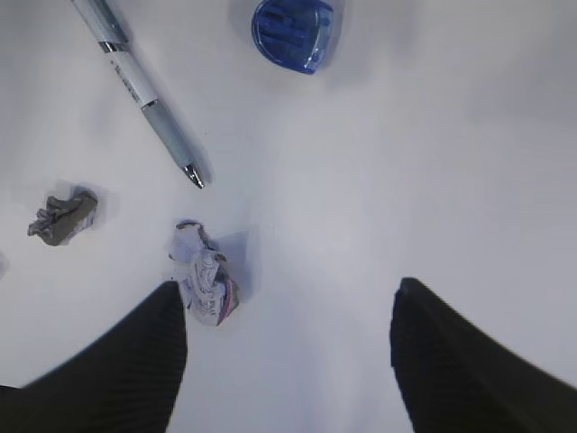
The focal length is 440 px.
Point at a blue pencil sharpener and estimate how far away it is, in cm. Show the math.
Pixel: (291, 29)
Opposite edges: (252, 36), (329, 36)
Span in the image = 329 - 252 = 77 px
Physical span ≈ 4.0 cm
Depth = focal length × physical span / span in the image = 440 × 4.0 / 77 = 22.9 cm
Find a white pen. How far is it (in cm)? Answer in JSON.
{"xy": [96, 13], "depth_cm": 23.8}
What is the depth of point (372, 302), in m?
0.285
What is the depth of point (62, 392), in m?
0.070
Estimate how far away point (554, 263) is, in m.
0.273
